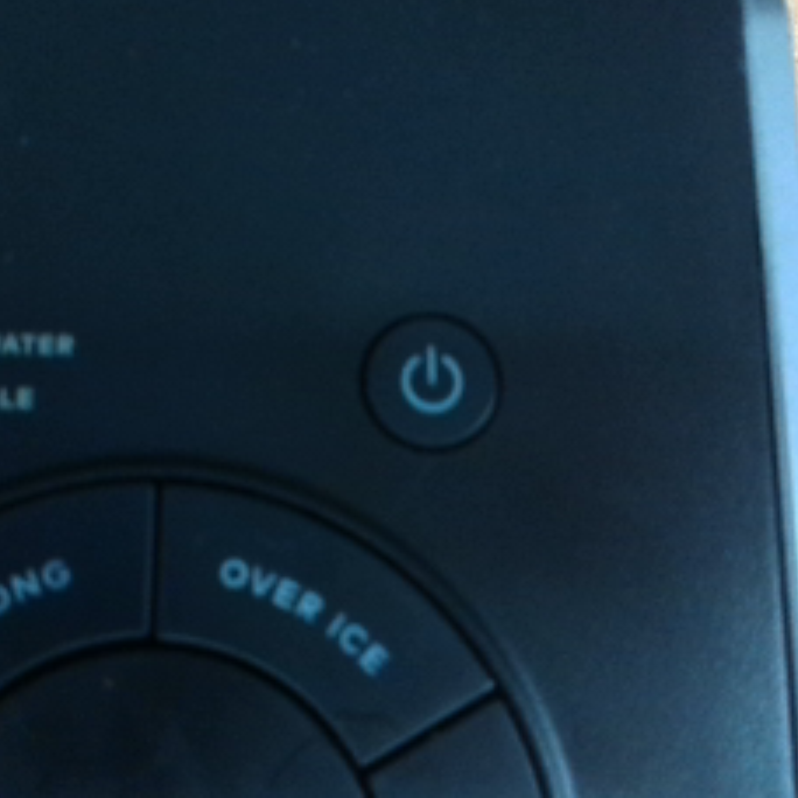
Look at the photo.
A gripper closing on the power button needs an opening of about 11mm.
